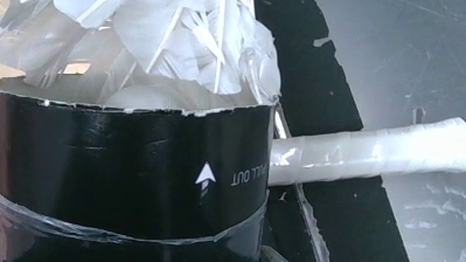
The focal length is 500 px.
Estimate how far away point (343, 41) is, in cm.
31.0
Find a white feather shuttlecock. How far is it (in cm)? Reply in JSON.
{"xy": [132, 6], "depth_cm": 10.1}
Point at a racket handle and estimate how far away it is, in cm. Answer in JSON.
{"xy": [432, 146], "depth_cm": 27.1}
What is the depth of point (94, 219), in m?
0.092
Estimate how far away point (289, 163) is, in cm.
27.4
